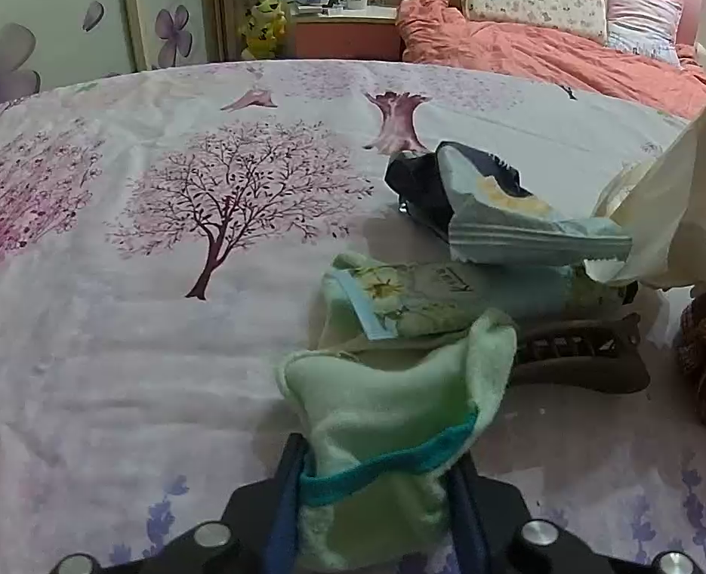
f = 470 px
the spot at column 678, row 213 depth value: 0.103 m
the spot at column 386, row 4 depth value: 1.828 m
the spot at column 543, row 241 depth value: 0.110 m
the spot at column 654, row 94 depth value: 1.240 m
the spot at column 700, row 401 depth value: 0.129 m
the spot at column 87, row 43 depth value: 1.011 m
